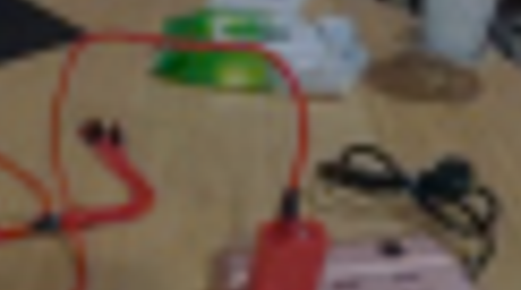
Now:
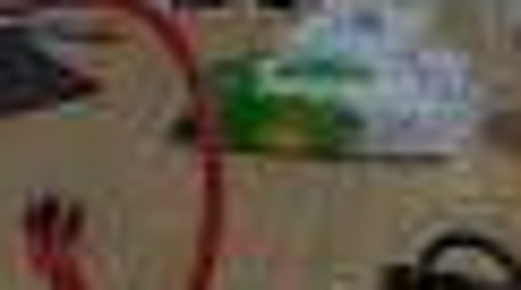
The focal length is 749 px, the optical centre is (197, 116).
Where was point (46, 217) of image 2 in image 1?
[96, 133]
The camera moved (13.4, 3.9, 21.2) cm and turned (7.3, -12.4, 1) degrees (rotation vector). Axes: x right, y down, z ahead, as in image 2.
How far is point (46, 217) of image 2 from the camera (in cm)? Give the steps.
In image 1: (96, 133)
Lens distortion: small
Without the rotation = (96, 133) rotated by (-7.3, 12.4, -1) degrees = (260, 230)
Shift in x = 260 - 46 = 214 px
Pixels from centre = 260 - 197 = 63 px
Depth = (focal length · move right - pixels from centre · move ahead) / shift = (749 · 13.4 - 63 · 21.2) / 214 = (10036.6 - 1335.6) / 214 = 8701 / 214 = 40.7 cm
